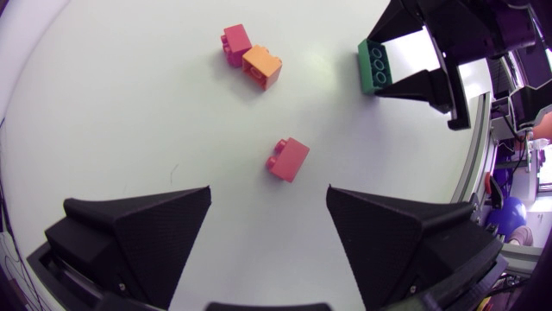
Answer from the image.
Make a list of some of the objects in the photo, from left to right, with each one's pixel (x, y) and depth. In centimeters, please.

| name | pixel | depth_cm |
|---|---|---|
| red toy brick | [235, 41] | 16.1 |
| orange toy brick | [264, 68] | 15.9 |
| red toy brick | [291, 155] | 15.2 |

